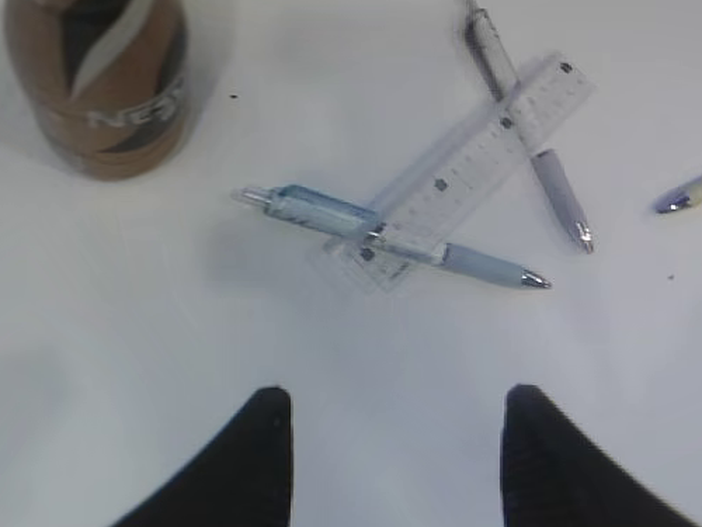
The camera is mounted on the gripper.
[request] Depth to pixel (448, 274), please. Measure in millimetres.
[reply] 320 mm.
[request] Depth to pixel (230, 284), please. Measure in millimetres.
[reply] 298 mm.
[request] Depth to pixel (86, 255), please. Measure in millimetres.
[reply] 289 mm.
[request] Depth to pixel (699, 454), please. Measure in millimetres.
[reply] 324 mm.
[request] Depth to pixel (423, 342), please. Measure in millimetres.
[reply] 309 mm.
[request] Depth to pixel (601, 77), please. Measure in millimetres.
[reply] 369 mm.
